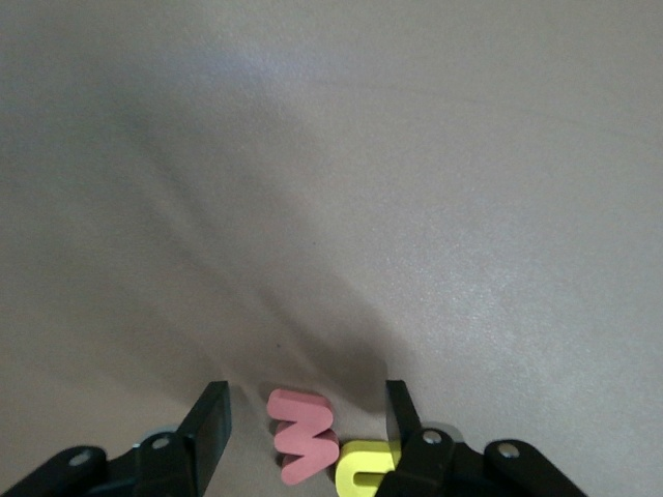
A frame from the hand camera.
Input: Depth of point (518, 236) from the viewer?
Output: 15.6 cm.
Input: distance from camera to point (116, 363)?
Output: 15.8 cm.
Input: the camera and point (113, 120) less than 30 cm apart?
Output: Yes.
Input: From this vantage point, how far off is point (522, 241)?
Output: 15.6 cm.
